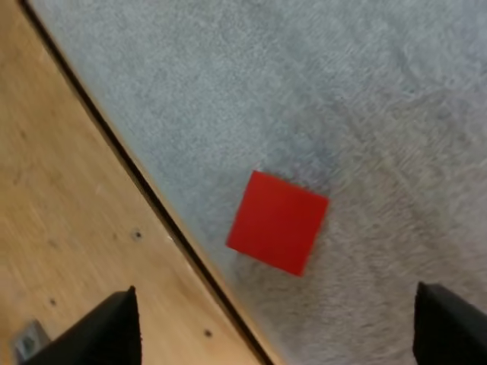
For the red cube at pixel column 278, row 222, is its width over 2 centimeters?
Yes.
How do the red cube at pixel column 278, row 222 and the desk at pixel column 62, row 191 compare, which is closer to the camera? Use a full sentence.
Looking at the red cube at pixel column 278, row 222 and the desk at pixel column 62, row 191, the camera sits closer to the red cube.
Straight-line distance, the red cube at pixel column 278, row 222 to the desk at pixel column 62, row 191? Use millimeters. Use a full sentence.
The Euclidean distance from the red cube at pixel column 278, row 222 to the desk at pixel column 62, row 191 measures 142 millimeters.
